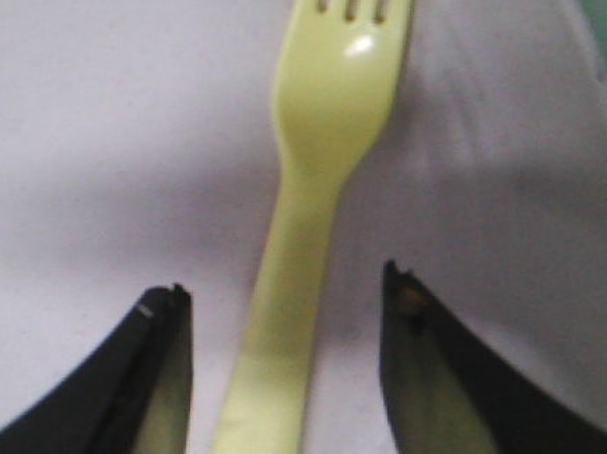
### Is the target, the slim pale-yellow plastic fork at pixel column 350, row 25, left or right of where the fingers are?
right

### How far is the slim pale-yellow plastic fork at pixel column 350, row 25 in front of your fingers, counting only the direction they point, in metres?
about 0.044 metres

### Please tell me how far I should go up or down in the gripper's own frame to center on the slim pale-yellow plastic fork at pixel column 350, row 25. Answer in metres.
0.044 metres up

